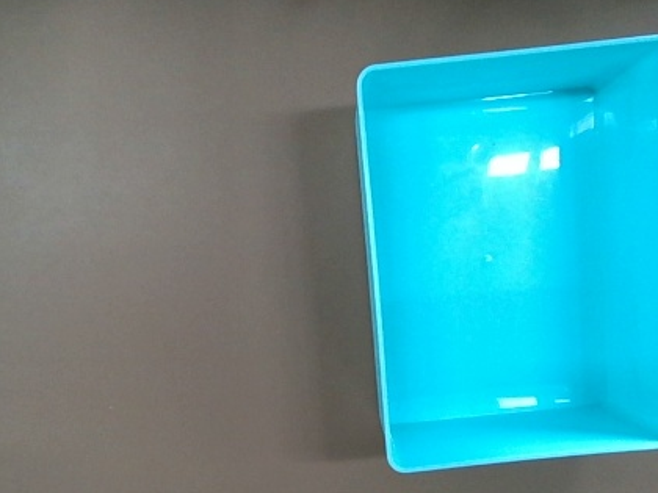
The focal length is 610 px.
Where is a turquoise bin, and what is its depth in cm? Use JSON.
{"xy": [519, 168], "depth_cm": 56.1}
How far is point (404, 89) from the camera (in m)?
0.515
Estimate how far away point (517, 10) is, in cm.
54.7
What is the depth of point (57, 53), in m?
0.557
